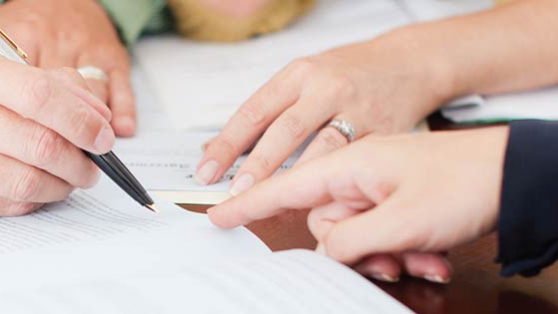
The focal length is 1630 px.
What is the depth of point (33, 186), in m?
1.095
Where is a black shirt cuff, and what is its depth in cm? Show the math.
Location: (542, 193)
Edges: (526, 274), (555, 122)
Apparent size = √((555 − 526)² + (274 − 122)²) = 155 px
Physical size ≈ 9.0 cm
Depth = focal length × physical size / apparent size = 1630 × 9.0 / 155 = 94.6 cm
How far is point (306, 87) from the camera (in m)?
1.283
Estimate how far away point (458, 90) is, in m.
1.385
